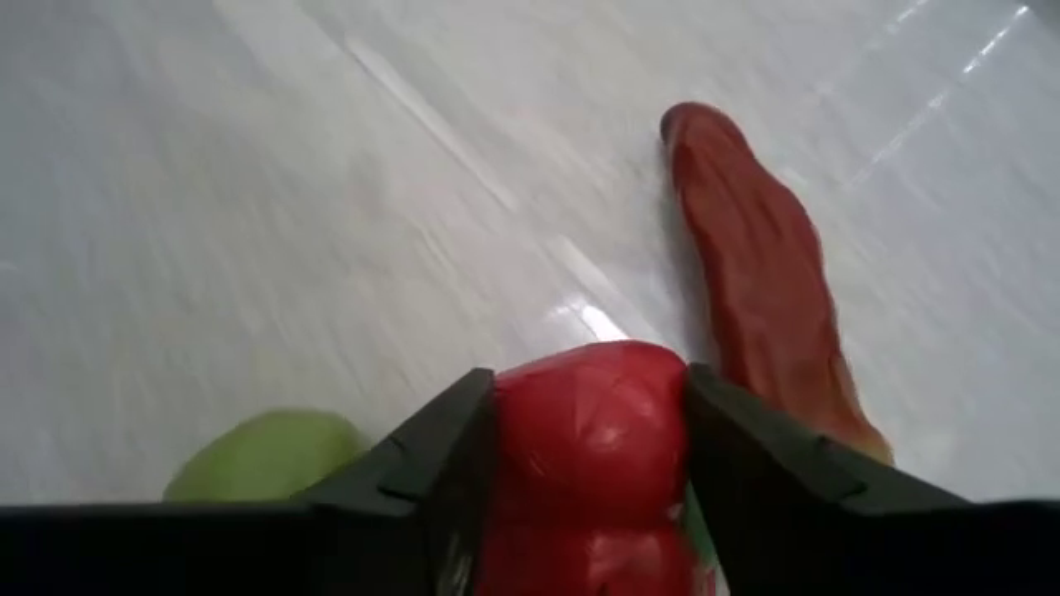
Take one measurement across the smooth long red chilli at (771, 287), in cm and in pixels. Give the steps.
Physical size ≈ 3.1 cm
Opposite edges: (710, 309), (821, 271)
Apparent size = √((821 - 710)² + (309 - 271)²) = 117 px
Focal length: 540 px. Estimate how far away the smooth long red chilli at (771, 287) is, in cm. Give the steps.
Distance = focal length · physical size / apparent size = 540 · 3.1 / 117 = 14.3 cm
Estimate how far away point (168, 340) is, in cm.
17.3
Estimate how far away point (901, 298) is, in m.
0.159
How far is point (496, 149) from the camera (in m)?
0.183
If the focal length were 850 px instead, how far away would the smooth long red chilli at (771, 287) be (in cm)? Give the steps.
Distance = focal length · physical size / apparent size = 850 · 3.1 / 117 = 22.5 cm
